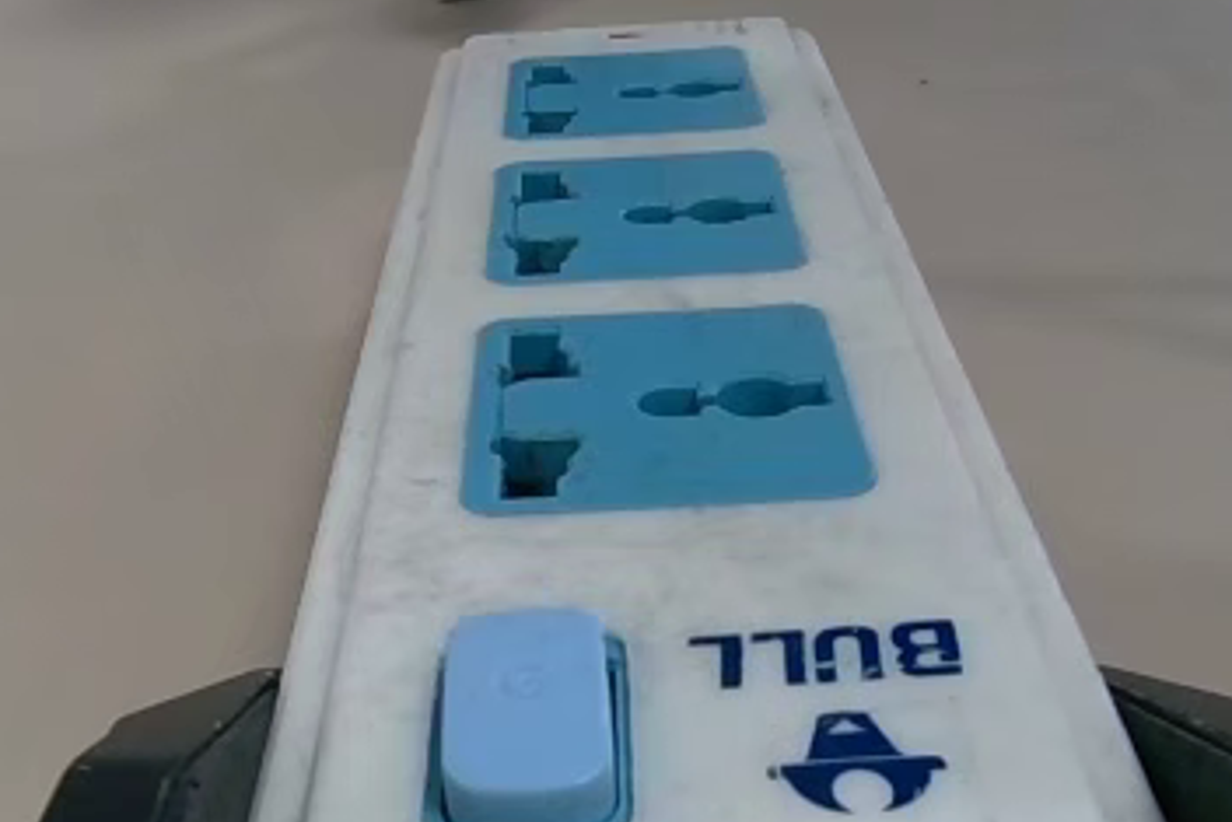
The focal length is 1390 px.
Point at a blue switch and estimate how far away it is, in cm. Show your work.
Pixel: (530, 739)
Endpoints: (439, 731), (614, 721)
Apparent size = sqrt((614 - 439)^2 + (731 - 721)^2) = 175 px
Physical size ≈ 1.0 cm
Depth = focal length * physical size / apparent size = 1390 * 1.0 / 175 = 7.9 cm
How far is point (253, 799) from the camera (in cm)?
8.7
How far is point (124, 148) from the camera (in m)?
0.258
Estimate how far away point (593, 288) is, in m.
0.138
